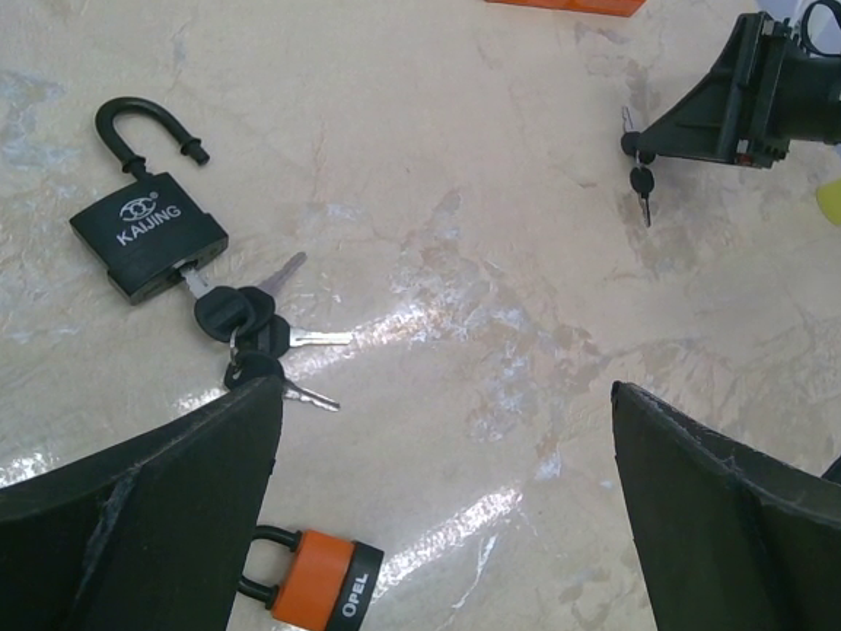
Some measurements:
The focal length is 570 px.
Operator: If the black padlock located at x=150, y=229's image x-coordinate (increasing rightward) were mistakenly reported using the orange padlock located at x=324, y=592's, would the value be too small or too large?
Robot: Too large.
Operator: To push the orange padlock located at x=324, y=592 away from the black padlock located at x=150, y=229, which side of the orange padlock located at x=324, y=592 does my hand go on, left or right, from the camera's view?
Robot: Left.
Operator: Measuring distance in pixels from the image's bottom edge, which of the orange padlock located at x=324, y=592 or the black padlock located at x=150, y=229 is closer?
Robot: The orange padlock.
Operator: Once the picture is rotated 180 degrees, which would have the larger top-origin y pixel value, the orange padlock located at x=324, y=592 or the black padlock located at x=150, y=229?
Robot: The black padlock.
